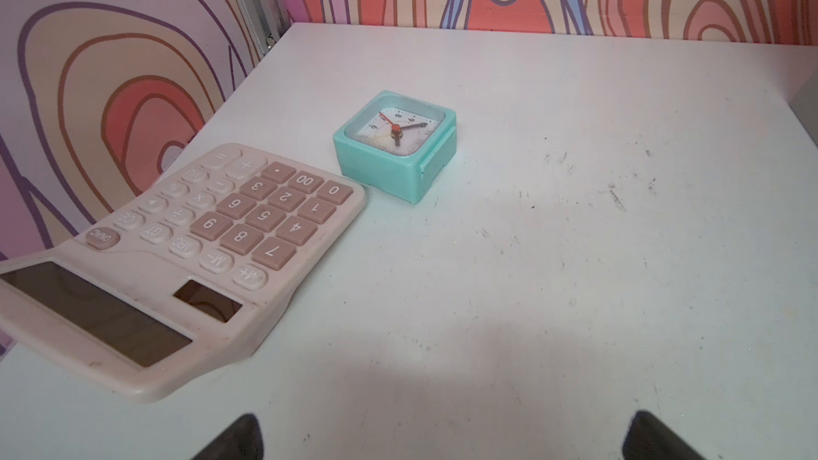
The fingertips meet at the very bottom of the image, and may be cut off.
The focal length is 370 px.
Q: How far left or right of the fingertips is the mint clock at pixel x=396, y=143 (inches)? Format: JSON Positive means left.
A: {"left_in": 1.0}
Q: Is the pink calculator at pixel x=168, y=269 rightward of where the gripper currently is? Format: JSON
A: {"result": false}
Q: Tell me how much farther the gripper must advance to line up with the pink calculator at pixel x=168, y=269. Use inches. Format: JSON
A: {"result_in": 3.6}
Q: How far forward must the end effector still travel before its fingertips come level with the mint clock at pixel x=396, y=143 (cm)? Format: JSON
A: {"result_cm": 16.5}
